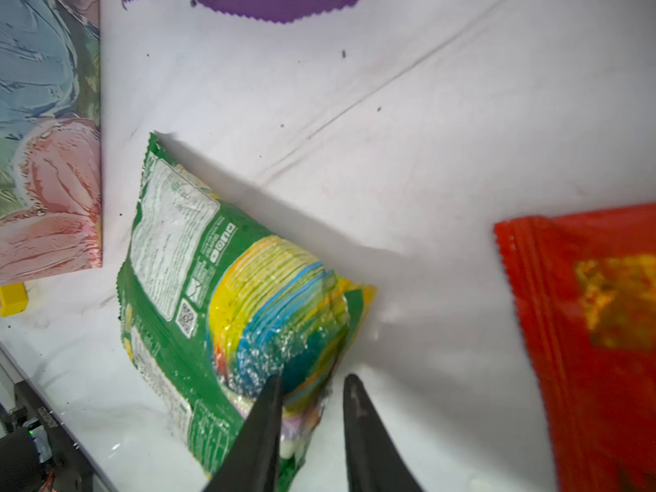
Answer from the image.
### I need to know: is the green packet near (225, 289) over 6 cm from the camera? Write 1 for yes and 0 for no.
1

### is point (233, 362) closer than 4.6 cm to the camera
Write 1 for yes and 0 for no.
0

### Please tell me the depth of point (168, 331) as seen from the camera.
12.4 cm.

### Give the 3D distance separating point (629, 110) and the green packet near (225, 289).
12.7 cm.

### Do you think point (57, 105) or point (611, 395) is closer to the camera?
Point (611, 395).

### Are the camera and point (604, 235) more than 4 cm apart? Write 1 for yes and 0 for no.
1

